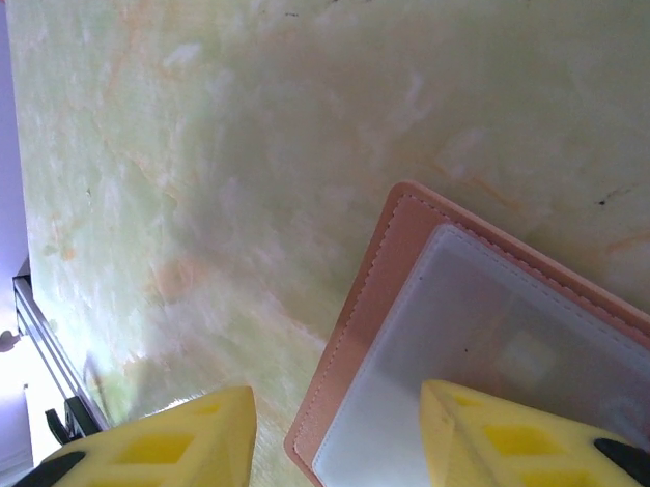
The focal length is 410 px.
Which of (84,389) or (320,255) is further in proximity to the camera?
(84,389)

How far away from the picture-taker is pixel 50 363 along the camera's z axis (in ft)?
1.380

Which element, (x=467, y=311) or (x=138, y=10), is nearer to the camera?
(x=467, y=311)

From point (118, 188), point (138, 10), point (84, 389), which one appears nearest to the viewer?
point (138, 10)

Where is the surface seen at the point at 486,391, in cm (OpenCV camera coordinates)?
(3.6, 3.2, 8.8)

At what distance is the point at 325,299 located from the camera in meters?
0.127

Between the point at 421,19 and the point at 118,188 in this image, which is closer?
the point at 421,19

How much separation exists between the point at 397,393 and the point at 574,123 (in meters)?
0.074

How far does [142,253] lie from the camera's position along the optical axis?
0.219 m

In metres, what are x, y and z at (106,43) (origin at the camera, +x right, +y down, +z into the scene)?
(-0.115, -0.106, 0.212)

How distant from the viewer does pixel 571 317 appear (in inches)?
2.97

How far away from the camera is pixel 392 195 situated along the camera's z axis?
103mm

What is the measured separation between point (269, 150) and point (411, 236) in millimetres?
62

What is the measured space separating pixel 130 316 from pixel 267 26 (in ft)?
0.634

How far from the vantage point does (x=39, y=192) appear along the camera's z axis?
1.158 ft

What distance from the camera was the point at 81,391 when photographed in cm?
35.4

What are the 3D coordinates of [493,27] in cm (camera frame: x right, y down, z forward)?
(3.5, -4.4, 8.1)

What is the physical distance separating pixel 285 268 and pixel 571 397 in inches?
3.51

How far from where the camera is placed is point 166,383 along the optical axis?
0.730 ft

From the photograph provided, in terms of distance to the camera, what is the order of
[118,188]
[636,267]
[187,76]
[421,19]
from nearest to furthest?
[636,267]
[421,19]
[187,76]
[118,188]

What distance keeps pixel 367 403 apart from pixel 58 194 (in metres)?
0.309

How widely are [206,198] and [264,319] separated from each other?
0.056 metres

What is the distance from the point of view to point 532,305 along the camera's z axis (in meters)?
0.080
